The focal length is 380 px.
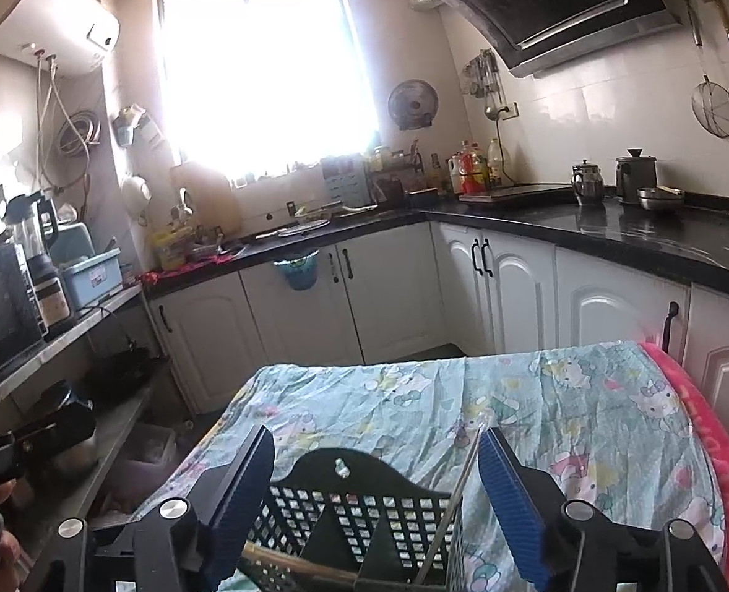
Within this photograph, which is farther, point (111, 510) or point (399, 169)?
point (399, 169)

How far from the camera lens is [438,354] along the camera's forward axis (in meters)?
1.703

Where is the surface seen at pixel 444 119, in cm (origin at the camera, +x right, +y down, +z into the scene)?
(44.2, -102.3, 198.7)

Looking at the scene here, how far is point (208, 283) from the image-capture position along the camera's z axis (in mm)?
1473

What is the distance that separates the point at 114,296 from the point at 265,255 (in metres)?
0.633

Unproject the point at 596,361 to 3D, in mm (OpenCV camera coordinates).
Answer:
(374, 97, 524)

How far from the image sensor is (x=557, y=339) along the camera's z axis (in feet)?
2.914

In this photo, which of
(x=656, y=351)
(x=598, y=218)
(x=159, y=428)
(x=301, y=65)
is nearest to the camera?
(x=656, y=351)

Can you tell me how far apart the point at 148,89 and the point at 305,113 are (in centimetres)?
94.1

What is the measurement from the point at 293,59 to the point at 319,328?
61.45 inches

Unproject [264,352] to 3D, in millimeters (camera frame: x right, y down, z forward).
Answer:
(-431, 236, 1587)

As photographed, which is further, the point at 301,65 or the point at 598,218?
the point at 301,65

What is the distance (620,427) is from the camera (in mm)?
374

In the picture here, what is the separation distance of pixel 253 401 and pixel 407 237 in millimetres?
1092

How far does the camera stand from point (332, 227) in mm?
1611

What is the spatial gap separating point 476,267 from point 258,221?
1.240 m

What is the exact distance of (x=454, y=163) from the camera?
6.088 feet

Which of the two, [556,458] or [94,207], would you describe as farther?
[94,207]

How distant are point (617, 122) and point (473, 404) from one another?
1162mm

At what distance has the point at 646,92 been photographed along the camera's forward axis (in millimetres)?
822

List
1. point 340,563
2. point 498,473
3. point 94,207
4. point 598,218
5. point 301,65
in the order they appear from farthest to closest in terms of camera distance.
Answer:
point 301,65 → point 94,207 → point 598,218 → point 340,563 → point 498,473

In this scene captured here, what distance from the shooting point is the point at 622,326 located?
63.0 centimetres

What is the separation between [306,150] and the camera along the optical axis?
6.532 feet
